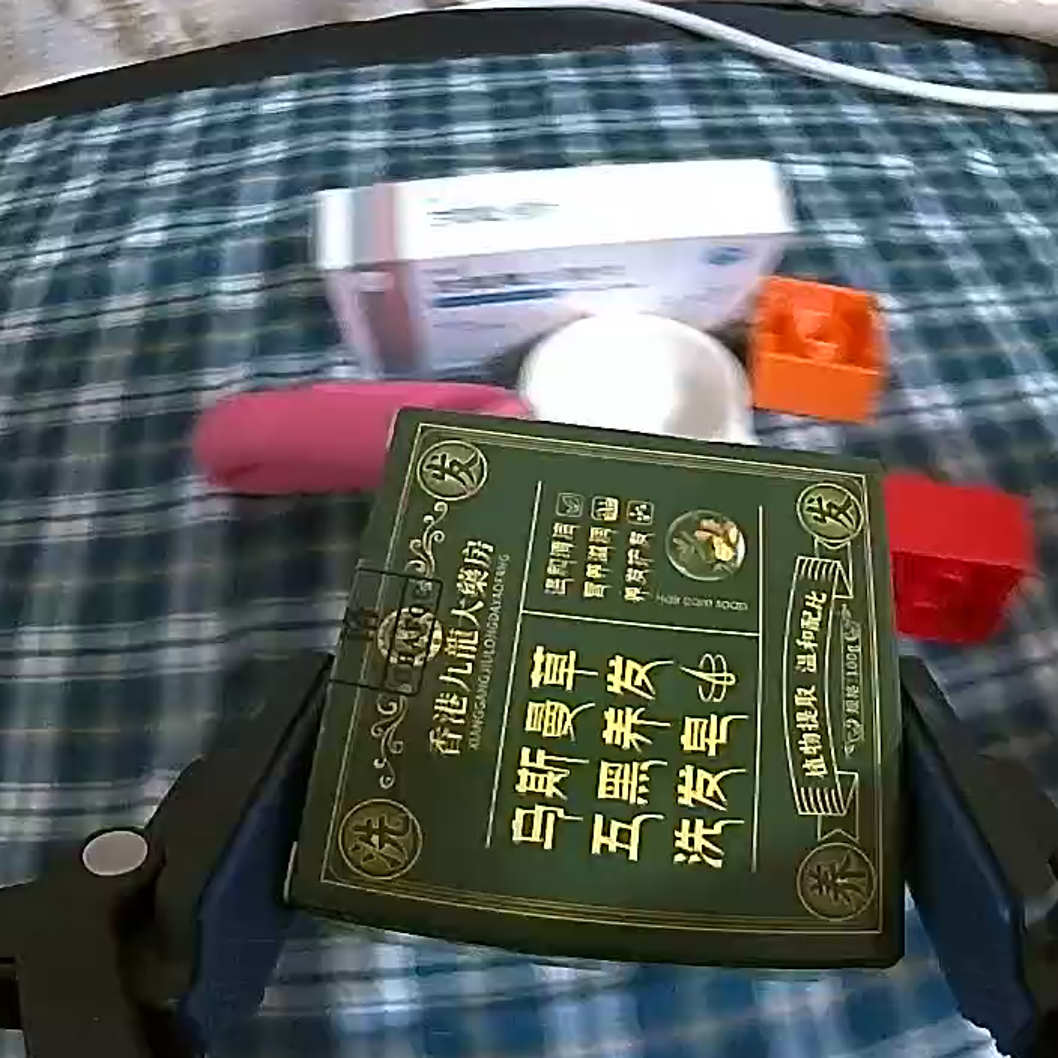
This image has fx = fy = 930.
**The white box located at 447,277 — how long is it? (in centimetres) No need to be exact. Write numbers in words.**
ten centimetres

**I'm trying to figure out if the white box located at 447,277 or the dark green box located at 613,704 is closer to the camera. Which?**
the dark green box

